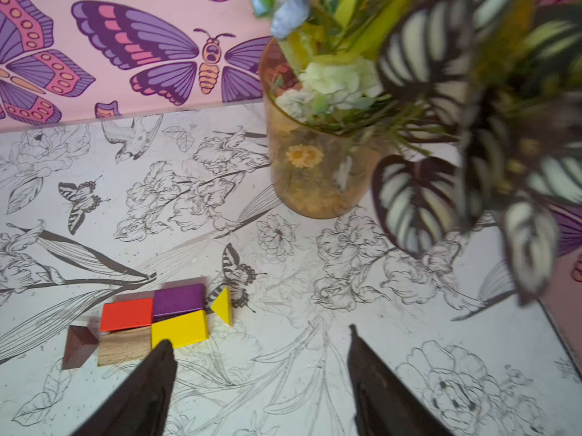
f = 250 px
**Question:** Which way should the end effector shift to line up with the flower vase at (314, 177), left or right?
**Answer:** Right.

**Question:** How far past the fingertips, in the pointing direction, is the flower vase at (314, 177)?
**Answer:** 19.6 centimeters.

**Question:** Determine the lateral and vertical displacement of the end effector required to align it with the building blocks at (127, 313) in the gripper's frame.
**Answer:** Left 16.0 centimeters / down 14.2 centimeters.

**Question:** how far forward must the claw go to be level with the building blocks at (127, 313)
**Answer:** 14.8 centimeters.

